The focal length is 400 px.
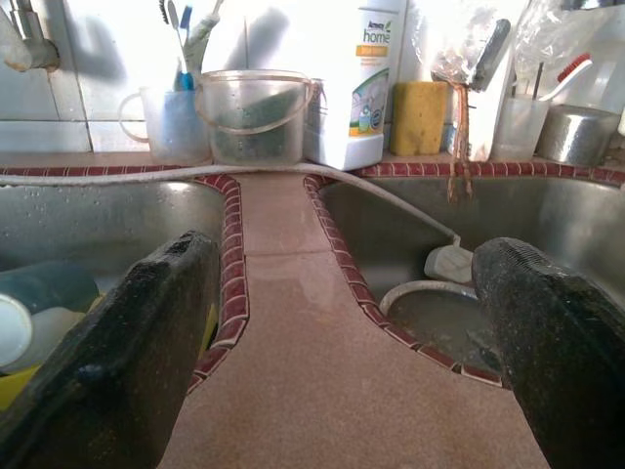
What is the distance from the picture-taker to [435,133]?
1.629 ft

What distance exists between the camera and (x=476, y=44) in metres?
0.408

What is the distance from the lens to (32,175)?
39.3 cm

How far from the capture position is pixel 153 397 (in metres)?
0.064

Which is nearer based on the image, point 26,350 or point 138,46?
point 26,350

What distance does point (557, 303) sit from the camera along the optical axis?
0.070 metres

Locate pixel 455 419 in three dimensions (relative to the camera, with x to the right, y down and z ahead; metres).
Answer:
(0.057, 0.075, 0.154)

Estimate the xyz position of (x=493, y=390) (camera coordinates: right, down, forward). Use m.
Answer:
(0.079, 0.069, 0.167)

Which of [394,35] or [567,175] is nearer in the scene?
[394,35]

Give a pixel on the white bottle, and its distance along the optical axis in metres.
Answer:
[354,82], 0.392 metres

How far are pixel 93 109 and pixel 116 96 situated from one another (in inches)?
1.24

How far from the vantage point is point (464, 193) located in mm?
483

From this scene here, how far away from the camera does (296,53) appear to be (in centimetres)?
46.3

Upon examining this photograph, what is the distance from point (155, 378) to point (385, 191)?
0.404m

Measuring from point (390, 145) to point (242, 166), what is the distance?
20.7cm

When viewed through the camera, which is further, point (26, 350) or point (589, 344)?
point (26, 350)

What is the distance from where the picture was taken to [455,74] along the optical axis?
0.425 meters

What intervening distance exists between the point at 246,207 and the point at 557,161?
0.421 m
